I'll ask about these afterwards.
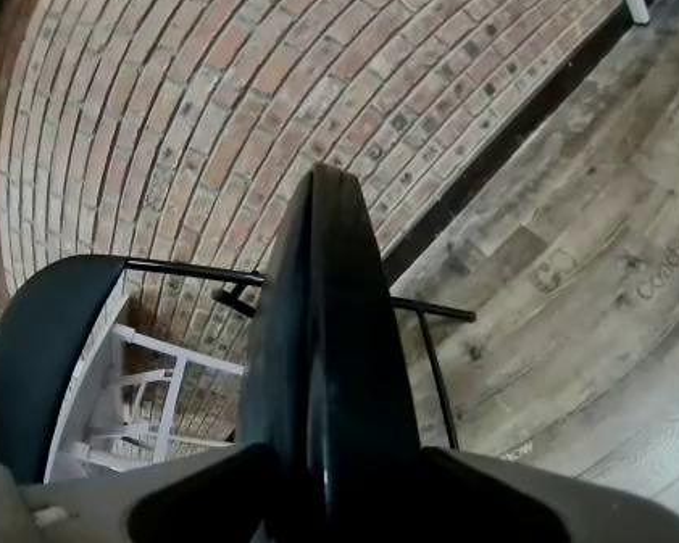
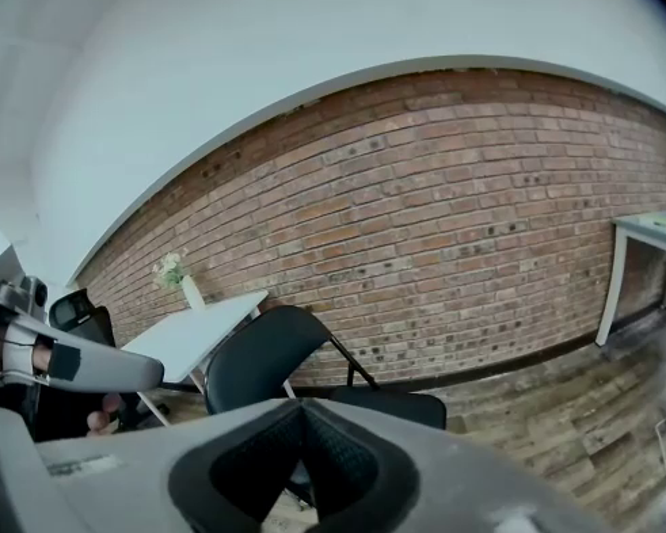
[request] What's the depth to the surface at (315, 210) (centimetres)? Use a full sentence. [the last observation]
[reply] The surface at (315, 210) lies at roughly 82.7 cm from the camera.
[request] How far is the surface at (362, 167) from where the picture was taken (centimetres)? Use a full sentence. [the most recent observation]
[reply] The distance from the camera to the surface at (362, 167) is 76.4 cm.
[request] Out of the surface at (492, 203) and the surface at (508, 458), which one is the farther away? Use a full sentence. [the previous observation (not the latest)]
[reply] Of the surface at (492, 203) and the surface at (508, 458), the more remote from the camera is the surface at (492, 203).
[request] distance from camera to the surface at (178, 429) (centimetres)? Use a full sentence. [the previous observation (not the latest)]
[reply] The distance between the lens and the surface at (178, 429) is 108.0 cm.
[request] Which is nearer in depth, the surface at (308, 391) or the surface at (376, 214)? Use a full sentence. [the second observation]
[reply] Out of the surface at (308, 391) and the surface at (376, 214), closest to the camera is the surface at (376, 214).
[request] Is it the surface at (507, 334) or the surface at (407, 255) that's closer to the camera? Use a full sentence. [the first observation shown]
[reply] In the depth comparison of the surface at (507, 334) and the surface at (407, 255), the closer one is the surface at (507, 334).
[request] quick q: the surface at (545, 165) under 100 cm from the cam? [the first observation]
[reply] yes
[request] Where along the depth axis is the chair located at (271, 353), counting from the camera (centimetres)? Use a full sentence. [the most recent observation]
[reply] Relative to the camera, the chair located at (271, 353) sits at a depth of 47.3 cm.
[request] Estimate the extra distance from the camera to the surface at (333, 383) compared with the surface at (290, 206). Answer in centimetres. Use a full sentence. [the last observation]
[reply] Taking the surface at (290, 206) as the reference, the surface at (333, 383) is farther away by 23.6 cm.
